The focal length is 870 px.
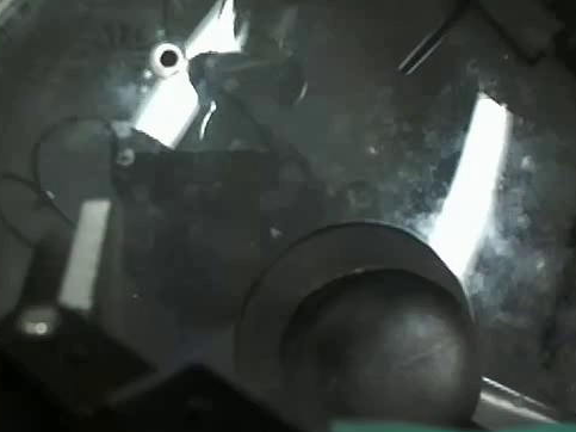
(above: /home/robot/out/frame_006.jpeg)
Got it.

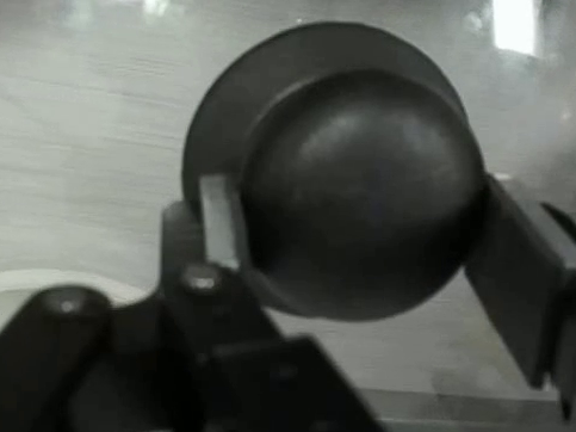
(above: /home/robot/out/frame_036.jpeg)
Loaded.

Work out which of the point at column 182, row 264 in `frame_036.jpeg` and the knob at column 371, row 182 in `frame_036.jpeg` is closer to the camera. the point at column 182, row 264 in `frame_036.jpeg`
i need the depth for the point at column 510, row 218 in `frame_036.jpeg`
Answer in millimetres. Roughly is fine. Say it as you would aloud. one hundred fifty-eight millimetres
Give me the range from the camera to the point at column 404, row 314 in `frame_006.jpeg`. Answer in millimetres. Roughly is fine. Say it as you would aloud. two hundred one millimetres
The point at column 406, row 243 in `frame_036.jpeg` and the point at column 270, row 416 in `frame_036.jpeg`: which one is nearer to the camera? the point at column 270, row 416 in `frame_036.jpeg`
